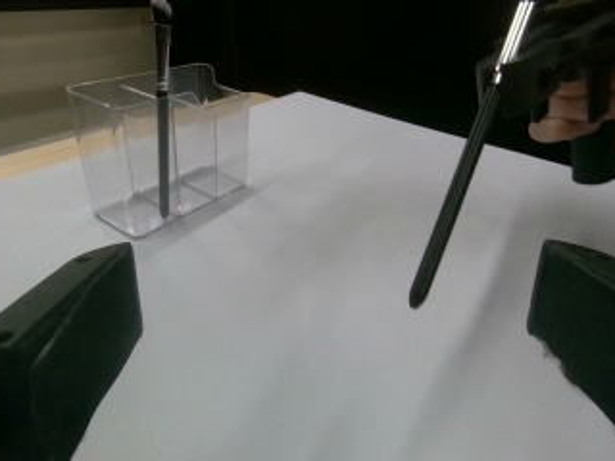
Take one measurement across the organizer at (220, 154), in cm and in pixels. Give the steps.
Actual span ≈ 13.1 cm
Opposite edges: (84, 165), (247, 130)
Span in pixels = √((247 − 84)² + (165 − 130)²) = 167 px
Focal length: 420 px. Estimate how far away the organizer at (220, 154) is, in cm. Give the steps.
Depth = focal length × actual span ÷ span in pixels = 420 × 13.1 ÷ 167 = 32.9 cm
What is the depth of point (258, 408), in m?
0.204
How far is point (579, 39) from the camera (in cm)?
18.6
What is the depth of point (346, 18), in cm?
93.2
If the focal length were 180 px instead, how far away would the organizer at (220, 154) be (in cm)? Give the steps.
Depth = focal length × actual span ÷ span in pixels = 180 × 13.1 ÷ 167 = 14.1 cm
